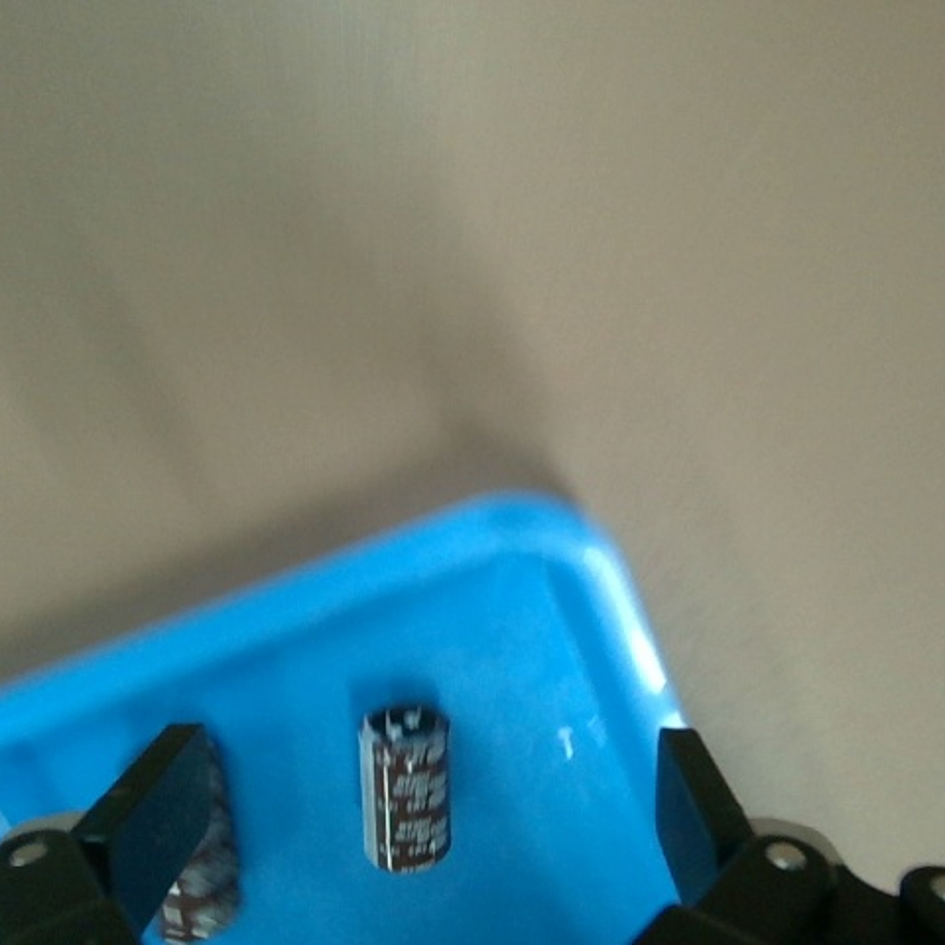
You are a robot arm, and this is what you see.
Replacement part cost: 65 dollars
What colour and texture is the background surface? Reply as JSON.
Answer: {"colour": "beige-grey", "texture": "plain, smooth-looking"}
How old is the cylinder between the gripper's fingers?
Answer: Can't tell from the photo
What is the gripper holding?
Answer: Nothing; its jaws are open
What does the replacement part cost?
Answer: 65 dollars
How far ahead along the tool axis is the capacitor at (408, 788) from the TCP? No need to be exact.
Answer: Roughly 8 centimetres
